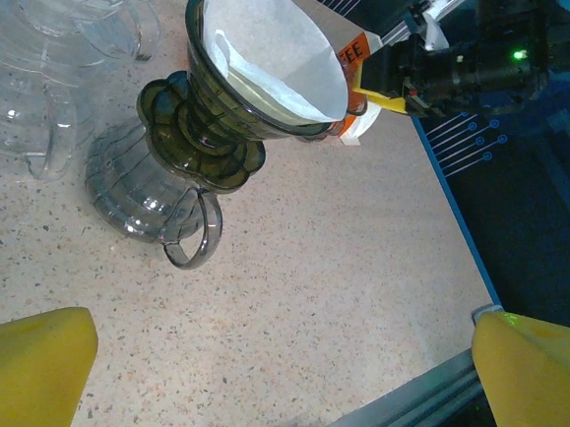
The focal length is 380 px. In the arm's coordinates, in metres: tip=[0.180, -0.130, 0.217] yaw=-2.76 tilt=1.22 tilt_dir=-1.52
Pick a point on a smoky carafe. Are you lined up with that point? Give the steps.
Smoky carafe: pixel (155, 196)
Going straight down, the gripper lands at: (48, 405)
Error right in the image ≈ 0.013 m
Error up in the image ≈ 0.127 m
Image right, in the arm's axes = (cos(yaw), sin(yaw)) = (cos(-2.76), sin(-2.76)) = (-0.928, -0.372)
Image up, in the arm's axes = (-sin(yaw), cos(yaw)) = (0.372, -0.928)
Move = error right × image right + error up × image up = 0.013 × (-0.928, -0.372) + 0.127 × (0.372, -0.928) = (0.035, -0.123) m
New position = tip + move = (0.180, -0.130) + (0.035, -0.123) = (0.215, -0.253) m
Length of the move = √(0.035² + (-0.123)²) = 0.128 m
Lined up (within 0.02 m)? 0.128 ≥ 0.02, so no
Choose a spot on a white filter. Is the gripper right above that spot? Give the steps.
White filter: pixel (278, 53)
Going straight down, the gripper lands at: (48, 405)
Error right in the image ≈ 0.035 m
Error up in the image ≈ 0.197 m
Image right, in the arm's axes = (cos(yaw), sin(yaw)) = (cos(-2.76), sin(-2.76)) = (-0.928, -0.372)
Image up, in the arm's axes = (-sin(yaw), cos(yaw)) = (0.372, -0.928)
Move = error right × image right + error up × image up = 0.035 × (-0.928, -0.372) + 0.197 × (0.372, -0.928) = (0.041, -0.196) m
New position = tip + move = (0.180, -0.130) + (0.041, -0.196) = (0.221, -0.326) m
Length of the move = √(0.041² + (-0.196)²) = 0.200 m
Lined up (within 0.02 m)? 0.200 ≥ 0.02, so no
